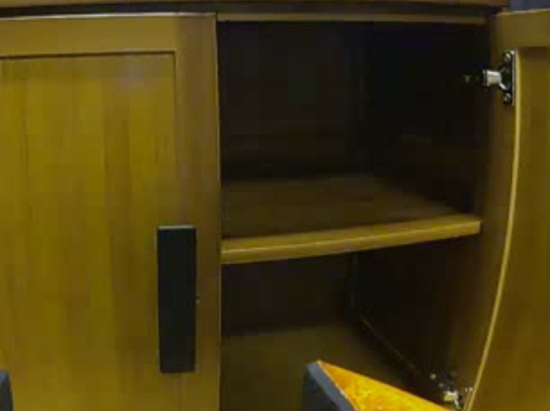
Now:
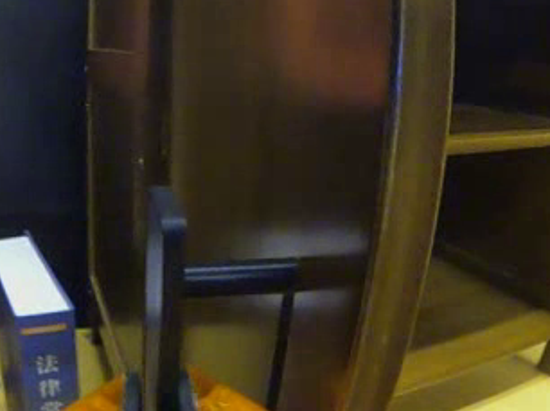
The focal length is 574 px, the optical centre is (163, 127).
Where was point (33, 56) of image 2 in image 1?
out of view
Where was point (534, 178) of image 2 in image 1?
[418, 260]
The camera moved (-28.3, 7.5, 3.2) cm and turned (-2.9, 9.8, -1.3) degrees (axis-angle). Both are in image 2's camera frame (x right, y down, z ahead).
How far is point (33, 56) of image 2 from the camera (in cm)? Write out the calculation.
Match in image 1: out of view, so can't triangulate
Depth by eye ≈ 72.6 cm
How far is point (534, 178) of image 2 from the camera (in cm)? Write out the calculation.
Match in image 1: (418, 260)
Lens distortion: too large to triangulate
Depth by eye ≈ 61.2 cm
